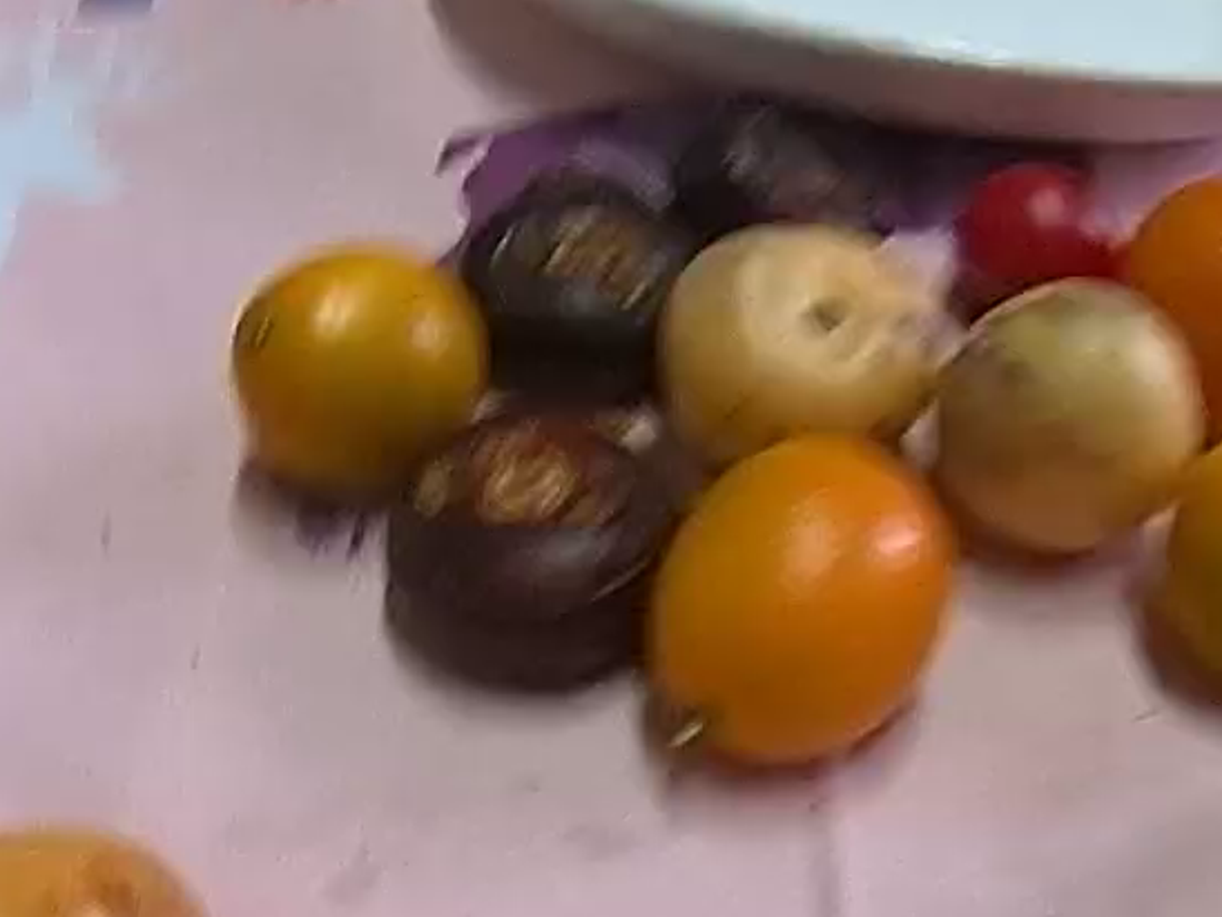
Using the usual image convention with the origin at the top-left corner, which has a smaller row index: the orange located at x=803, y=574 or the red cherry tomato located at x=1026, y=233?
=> The red cherry tomato.
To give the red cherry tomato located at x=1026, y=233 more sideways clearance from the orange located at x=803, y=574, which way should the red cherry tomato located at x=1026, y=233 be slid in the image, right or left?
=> Right.
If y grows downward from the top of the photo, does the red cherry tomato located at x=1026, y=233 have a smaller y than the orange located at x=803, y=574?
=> Yes.
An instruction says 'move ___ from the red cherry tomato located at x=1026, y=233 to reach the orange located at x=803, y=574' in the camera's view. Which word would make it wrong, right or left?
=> Right.
